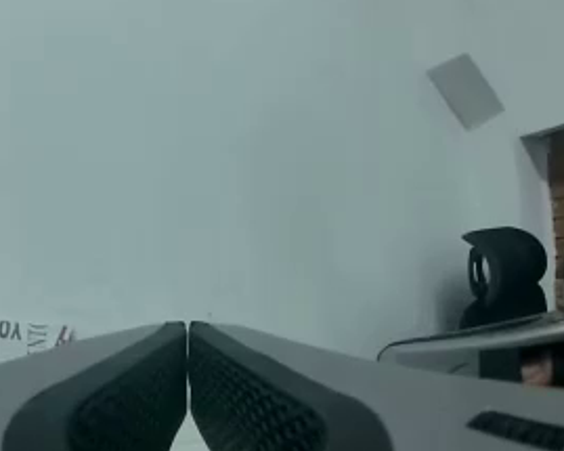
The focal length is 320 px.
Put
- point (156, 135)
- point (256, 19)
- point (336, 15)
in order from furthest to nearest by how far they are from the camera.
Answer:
point (336, 15)
point (256, 19)
point (156, 135)

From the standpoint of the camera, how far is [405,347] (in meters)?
0.20

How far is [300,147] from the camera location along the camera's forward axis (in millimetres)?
681

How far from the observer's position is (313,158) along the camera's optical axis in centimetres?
69.6

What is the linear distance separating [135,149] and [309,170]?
14.40 inches

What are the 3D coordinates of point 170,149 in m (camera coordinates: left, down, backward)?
(0.198, -0.136, -0.539)

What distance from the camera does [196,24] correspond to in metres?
0.57

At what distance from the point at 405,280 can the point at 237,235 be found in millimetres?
464

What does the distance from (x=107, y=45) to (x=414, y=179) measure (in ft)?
2.65

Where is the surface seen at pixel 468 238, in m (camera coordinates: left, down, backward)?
(-0.424, 0.039, -0.726)

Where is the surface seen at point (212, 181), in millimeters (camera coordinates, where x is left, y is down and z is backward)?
(127, -81, -579)

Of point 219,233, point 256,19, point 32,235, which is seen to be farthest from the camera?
point 256,19

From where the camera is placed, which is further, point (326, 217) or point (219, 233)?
point (326, 217)

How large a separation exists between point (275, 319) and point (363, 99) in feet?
1.85

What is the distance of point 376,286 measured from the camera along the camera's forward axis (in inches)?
30.42

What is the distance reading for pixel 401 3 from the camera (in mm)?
930

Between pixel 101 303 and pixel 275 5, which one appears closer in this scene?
pixel 101 303

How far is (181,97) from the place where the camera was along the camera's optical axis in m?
0.55

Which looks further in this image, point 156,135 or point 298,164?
point 298,164

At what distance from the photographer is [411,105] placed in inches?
34.76

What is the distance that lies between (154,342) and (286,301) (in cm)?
56.9

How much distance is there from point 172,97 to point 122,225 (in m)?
0.26

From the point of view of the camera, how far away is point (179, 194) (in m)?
0.55
